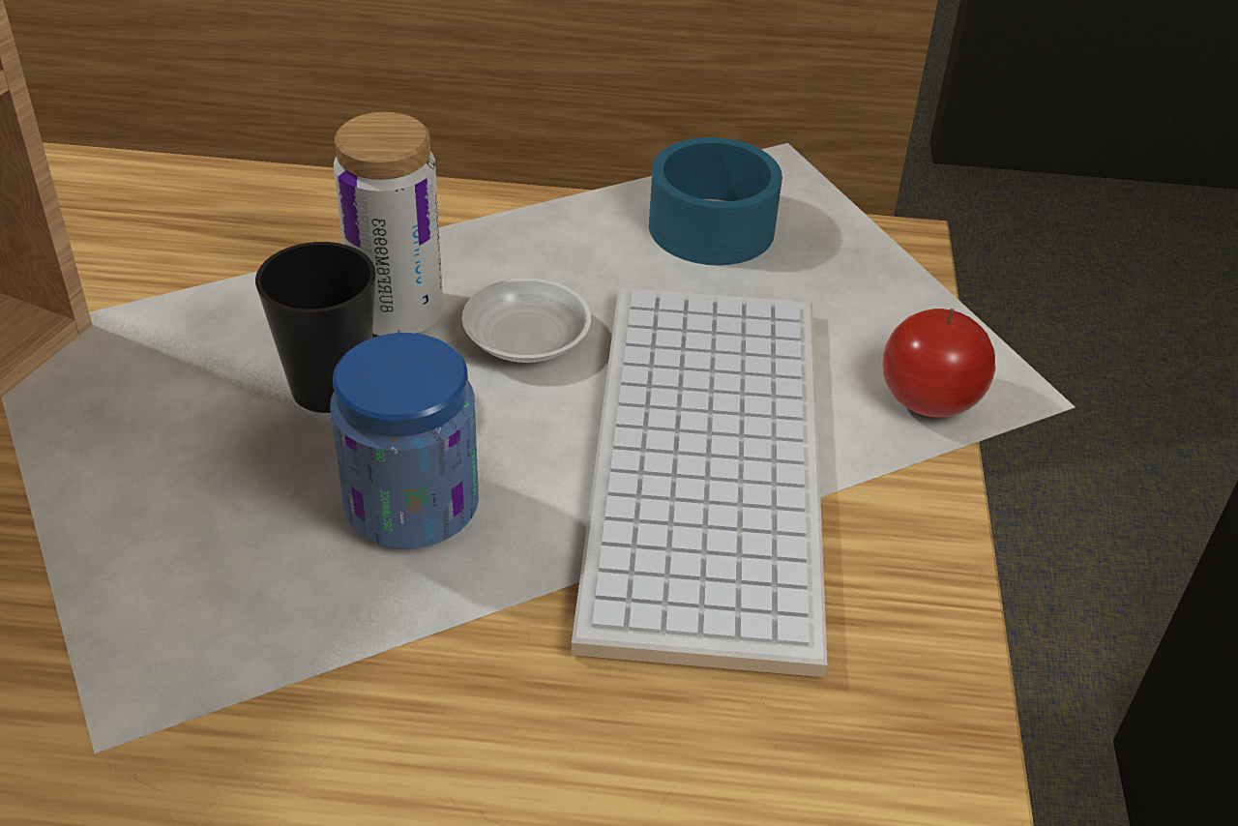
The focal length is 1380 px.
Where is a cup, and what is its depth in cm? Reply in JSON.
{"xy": [316, 330], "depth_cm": 78.8}
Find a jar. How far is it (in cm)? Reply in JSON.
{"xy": [392, 216], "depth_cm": 82.8}
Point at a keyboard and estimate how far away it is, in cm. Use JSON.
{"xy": [706, 488], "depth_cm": 78.7}
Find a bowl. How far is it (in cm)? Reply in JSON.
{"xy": [526, 319], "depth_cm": 91.1}
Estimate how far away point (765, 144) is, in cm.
135.2
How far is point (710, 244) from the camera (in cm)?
95.9
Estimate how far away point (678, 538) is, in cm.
75.3
